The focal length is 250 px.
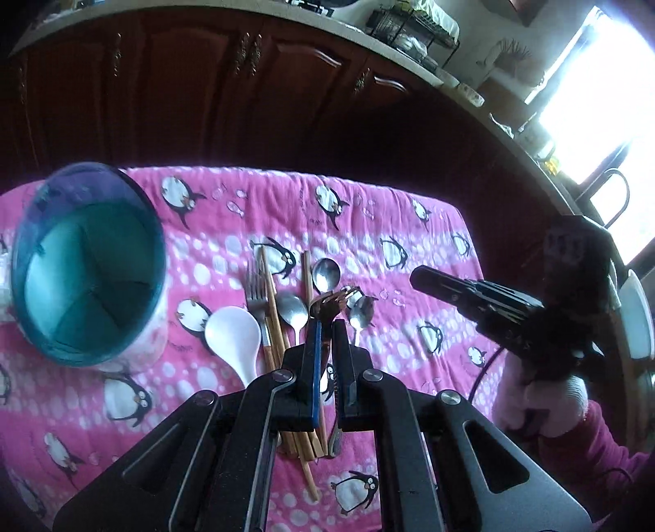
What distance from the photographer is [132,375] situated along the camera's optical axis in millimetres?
164

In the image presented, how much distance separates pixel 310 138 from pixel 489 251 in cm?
82.7

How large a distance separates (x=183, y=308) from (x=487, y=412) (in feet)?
1.53

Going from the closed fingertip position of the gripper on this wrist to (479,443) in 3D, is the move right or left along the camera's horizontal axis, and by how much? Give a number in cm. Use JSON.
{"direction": "right", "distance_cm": 4.5}

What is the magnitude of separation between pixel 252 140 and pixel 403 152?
0.68m

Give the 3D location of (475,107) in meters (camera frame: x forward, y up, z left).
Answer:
(0.706, 0.629, -0.595)

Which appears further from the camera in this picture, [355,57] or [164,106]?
[355,57]

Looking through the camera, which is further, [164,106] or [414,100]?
[414,100]

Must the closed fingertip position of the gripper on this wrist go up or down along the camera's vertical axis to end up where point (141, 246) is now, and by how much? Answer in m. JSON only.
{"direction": "up", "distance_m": 0.049}

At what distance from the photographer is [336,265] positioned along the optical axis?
1.061 feet

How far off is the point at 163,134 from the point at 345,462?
38.72 inches

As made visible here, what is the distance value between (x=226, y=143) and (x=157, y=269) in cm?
86.6

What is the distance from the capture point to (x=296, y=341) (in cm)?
24.9

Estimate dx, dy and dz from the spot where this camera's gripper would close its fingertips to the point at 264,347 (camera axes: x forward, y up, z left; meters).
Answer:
(0.105, -0.043, 0.059)

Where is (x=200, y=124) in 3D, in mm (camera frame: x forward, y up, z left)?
(689, 493, 425)

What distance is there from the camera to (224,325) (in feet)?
0.74

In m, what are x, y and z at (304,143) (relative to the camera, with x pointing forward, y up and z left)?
(0.939, 0.509, 0.081)

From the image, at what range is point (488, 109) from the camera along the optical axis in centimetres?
99.7

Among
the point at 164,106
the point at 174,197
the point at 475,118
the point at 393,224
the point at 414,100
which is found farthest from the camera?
the point at 414,100

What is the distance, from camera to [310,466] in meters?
0.19

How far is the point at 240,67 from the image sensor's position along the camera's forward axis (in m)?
0.57

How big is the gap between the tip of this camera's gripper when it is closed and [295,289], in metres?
0.17

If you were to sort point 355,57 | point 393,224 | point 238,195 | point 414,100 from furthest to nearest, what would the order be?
1. point 414,100
2. point 355,57
3. point 393,224
4. point 238,195

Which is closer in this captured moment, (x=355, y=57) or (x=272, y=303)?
(x=272, y=303)

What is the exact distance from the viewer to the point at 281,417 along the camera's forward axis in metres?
0.07

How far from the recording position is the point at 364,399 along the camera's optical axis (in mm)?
73

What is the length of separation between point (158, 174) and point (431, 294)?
0.979 feet
